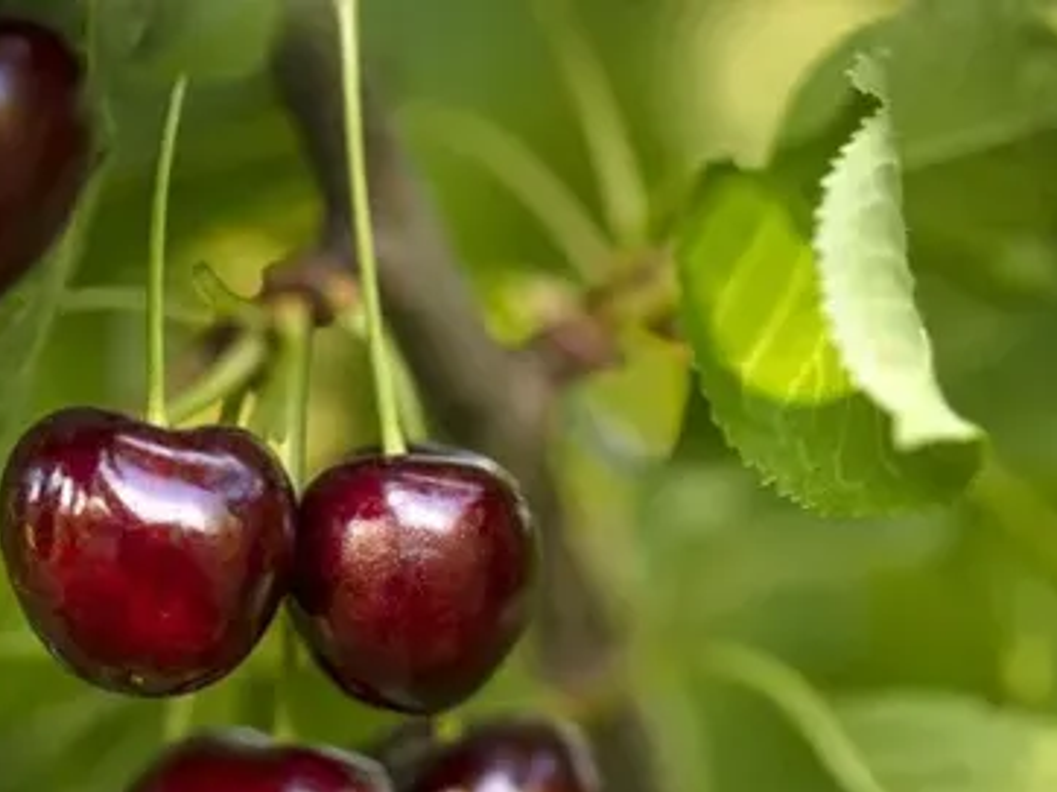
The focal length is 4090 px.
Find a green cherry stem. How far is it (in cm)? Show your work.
Position in the image: (159, 255)
Edges: (150, 422), (179, 77)
Size in the image = sqrt((179 - 150)^2 + (422 - 77)^2) = 346 px
Real size: about 3.0 cm
Depth = focal length * real size / size in the image = 4090 * 3.0 / 346 = 35.5 cm
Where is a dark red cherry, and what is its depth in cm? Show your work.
Position in the image: (144, 547)
Edges: (4, 474), (275, 609)
Size in the image = sqrt((275 - 4)^2 + (609 - 474)^2) = 303 px
Real size: about 2.5 cm
Depth = focal length * real size / size in the image = 4090 * 2.5 / 303 = 33.7 cm
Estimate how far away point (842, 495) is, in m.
0.334
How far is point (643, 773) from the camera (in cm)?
46.2
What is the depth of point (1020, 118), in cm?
40.8
